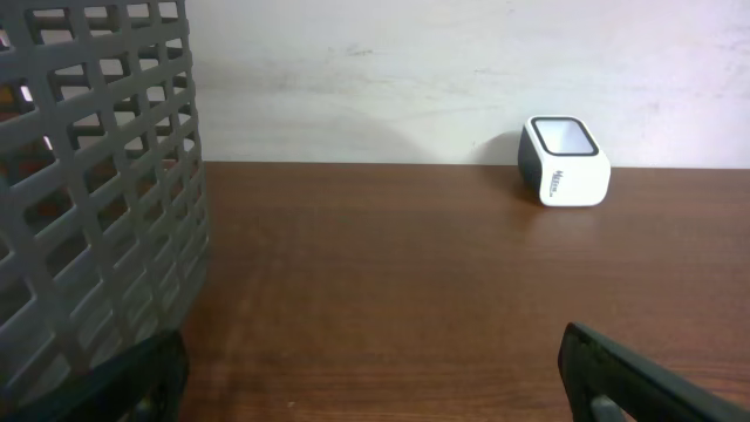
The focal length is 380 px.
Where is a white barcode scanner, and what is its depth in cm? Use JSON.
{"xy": [564, 163], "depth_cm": 47.5}
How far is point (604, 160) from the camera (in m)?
0.474
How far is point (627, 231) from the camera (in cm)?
43.3
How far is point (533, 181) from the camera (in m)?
0.515
